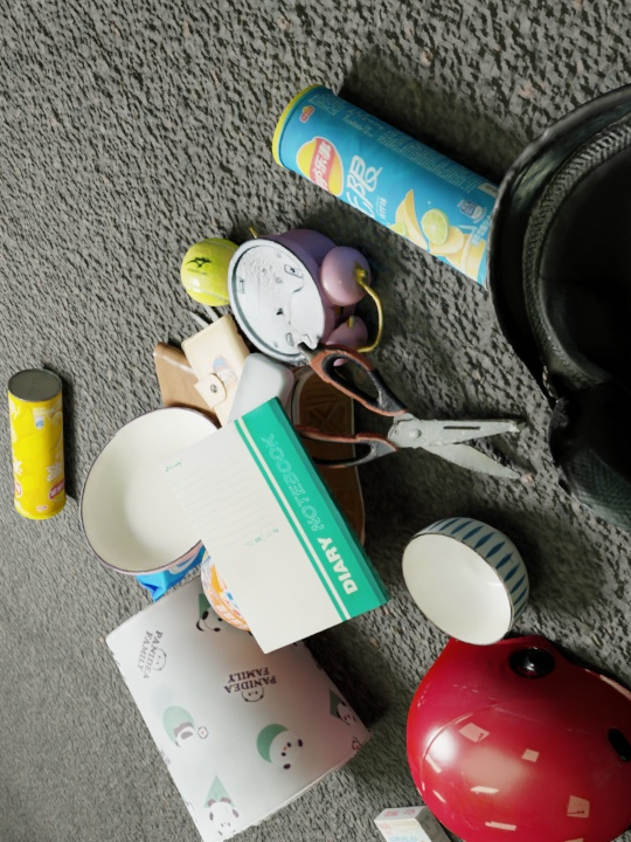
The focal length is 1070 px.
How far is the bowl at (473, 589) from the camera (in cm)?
95.9
